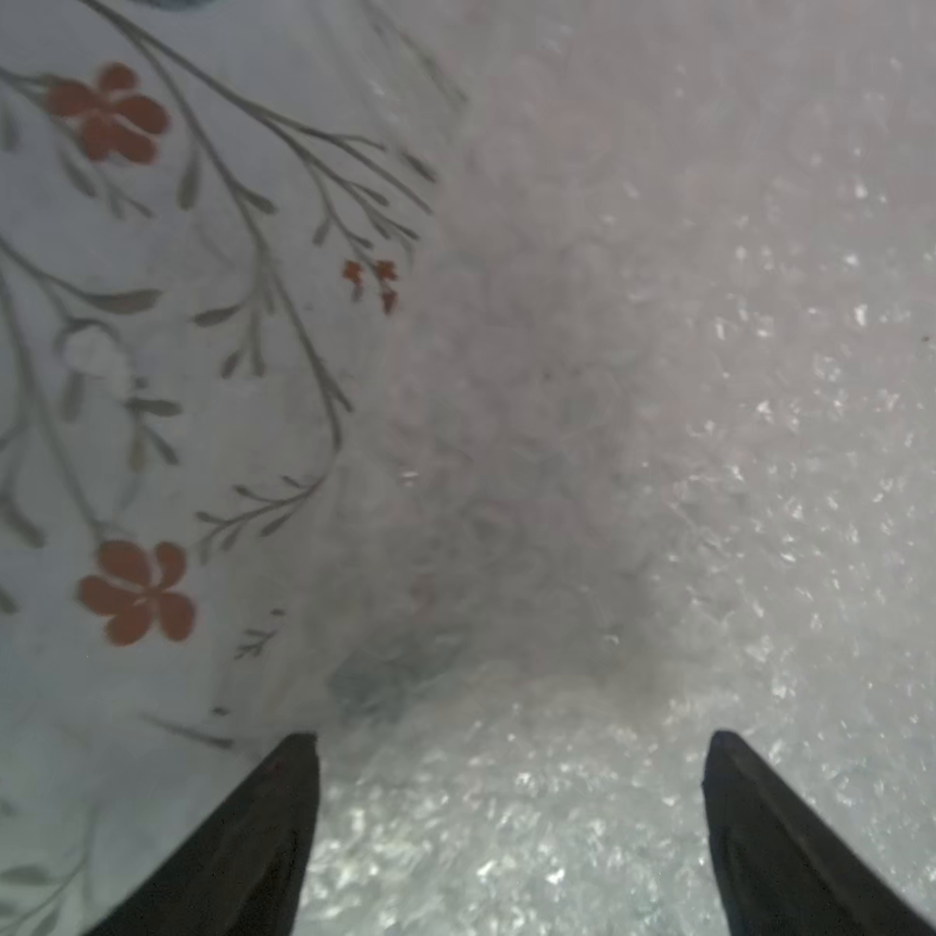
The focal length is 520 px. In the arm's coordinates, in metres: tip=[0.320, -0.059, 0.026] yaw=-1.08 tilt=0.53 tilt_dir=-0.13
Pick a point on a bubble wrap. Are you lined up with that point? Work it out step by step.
Bubble wrap: at (828, 453)
Going straight down, the gripper lands at: (505, 714)
Gap right in the picture ≈ 0.085 m
Gap up in the picture ≈ 0.050 m
Picture right, in the arm's axes = (cos(yaw), sin(yaw)) = (cos(-1.08), sin(-1.08)) = (0.471, -0.882)
Picture up, in the arm's axes = (-sin(yaw), cos(yaw)) = (0.882, 0.471)
Move = gap right × picture right + gap up × picture up = 0.085 × (0.471, -0.882) + 0.050 × (0.882, 0.471) = (0.084, -0.051) m
Goal = tip + move = (0.320, -0.059) + (0.084, -0.051) = (0.404, -0.110) m
Distance to move = √(0.084² + (-0.051)²) = 0.098 m
Lined up (within 0.02 m)? 0.098 ≥ 0.02, so no
